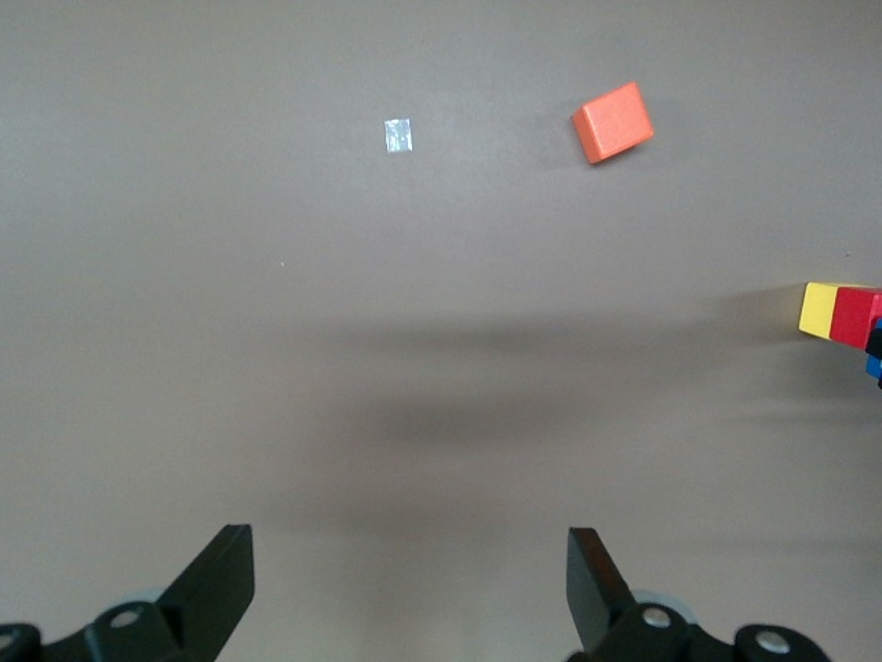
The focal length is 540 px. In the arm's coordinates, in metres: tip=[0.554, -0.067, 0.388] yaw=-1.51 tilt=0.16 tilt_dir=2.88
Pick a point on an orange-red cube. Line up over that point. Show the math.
Orange-red cube: pixel (611, 123)
Where the gripper would land: (454, 305)
Gap right in the image ≈ 0.140 m
Gap up in the image ≈ 0.166 m
Image right, in the arm's axes = (cos(yaw), sin(yaw)) = (cos(-1.51), sin(-1.51)) = (0.061, -0.998)
Image up, in the arm's axes = (-sin(yaw), cos(yaw)) = (0.998, 0.061)
Move = gap right × image right + gap up × image up = 0.140 × (0.061, -0.998) + 0.166 × (0.998, 0.061) = (0.174, -0.130) m
Target = tip + move = (0.554, -0.067) + (0.174, -0.130) = (0.728, -0.197) m
Distance to move = √(0.174² + (-0.130)²) = 0.217 m
Lined up already (within 0.02 m)? 0.217 ≥ 0.02, so no
